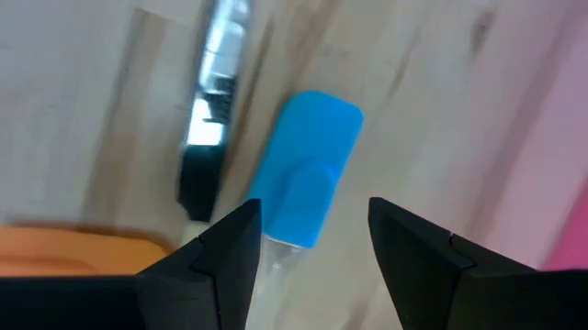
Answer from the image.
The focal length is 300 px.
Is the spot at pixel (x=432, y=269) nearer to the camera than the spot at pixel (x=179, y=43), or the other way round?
the spot at pixel (x=432, y=269)
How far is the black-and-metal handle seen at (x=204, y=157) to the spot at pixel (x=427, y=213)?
about 10.4cm
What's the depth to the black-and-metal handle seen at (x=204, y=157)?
about 11.2cm
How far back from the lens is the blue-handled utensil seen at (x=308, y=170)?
about 11.7cm
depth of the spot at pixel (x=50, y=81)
about 9.8cm
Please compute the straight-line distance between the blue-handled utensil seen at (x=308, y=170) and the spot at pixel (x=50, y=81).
about 9.4cm
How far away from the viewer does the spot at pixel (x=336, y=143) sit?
about 11.8cm
